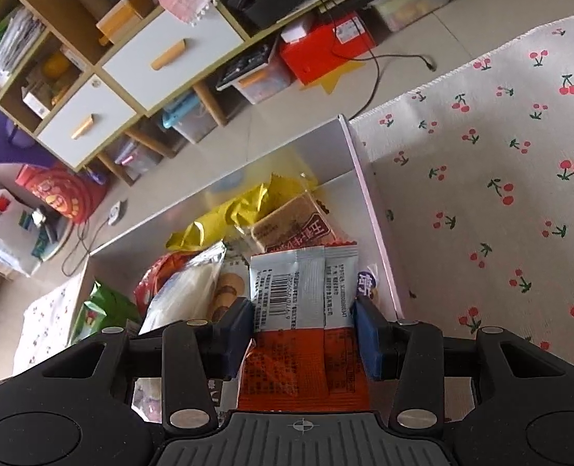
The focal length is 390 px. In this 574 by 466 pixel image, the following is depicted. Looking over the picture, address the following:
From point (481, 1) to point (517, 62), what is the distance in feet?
2.568

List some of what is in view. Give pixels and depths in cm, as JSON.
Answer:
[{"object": "orange-and-silver snack packet", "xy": [303, 305], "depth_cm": 13.6}, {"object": "white cherry-print cloth", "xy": [562, 192], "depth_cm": 16.1}]

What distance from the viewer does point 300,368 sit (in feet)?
0.401

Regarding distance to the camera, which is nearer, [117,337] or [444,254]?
[117,337]

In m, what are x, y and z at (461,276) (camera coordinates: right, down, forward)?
(0.085, 0.022, 0.177)

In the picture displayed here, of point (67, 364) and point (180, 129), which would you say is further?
point (180, 129)

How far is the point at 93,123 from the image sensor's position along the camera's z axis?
104.7cm

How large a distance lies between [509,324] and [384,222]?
0.078 metres

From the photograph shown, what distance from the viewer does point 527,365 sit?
7.1 cm

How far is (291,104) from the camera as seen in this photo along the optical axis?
3.207ft

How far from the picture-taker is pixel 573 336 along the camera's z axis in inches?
5.05

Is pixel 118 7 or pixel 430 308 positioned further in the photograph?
pixel 118 7

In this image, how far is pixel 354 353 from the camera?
12.2cm

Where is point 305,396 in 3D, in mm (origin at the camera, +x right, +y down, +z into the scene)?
(5, 53, 117)

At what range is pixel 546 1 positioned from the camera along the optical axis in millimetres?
633

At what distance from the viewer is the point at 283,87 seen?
1.031 m

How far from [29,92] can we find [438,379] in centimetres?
132.9

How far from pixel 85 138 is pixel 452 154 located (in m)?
1.182
